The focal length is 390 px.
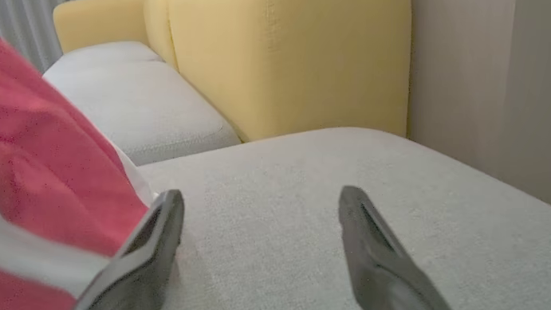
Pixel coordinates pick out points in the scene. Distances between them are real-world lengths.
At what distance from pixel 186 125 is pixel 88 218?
550 mm

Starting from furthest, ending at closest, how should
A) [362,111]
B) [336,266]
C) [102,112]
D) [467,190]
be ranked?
1. [102,112]
2. [362,111]
3. [467,190]
4. [336,266]

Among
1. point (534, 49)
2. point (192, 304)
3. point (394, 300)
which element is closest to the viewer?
point (394, 300)

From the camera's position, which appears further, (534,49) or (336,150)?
(534,49)

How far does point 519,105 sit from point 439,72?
0.146 metres

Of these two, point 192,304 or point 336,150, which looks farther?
point 336,150

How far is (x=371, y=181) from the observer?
409mm

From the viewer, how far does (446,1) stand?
686mm

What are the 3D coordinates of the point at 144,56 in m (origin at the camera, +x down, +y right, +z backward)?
(-0.458, -0.612, -1.821)

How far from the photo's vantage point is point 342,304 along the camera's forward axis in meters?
0.257

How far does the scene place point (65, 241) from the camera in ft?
0.672

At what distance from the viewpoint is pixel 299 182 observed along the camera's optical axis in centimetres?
41.2

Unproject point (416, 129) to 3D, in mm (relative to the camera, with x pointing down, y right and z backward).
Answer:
(-52, 288, -821)

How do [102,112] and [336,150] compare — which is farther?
[102,112]

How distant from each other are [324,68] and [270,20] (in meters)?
0.122

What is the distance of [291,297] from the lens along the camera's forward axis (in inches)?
10.37

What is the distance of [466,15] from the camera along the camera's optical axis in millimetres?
657

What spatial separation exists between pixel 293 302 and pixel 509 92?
1.821ft

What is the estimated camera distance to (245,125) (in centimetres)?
81.3

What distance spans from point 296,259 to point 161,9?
1.673 meters

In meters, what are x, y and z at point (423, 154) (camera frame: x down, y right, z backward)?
(-0.001, 0.179, -0.488)

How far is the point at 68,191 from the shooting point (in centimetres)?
21.4

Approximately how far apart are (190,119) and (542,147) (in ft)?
2.142
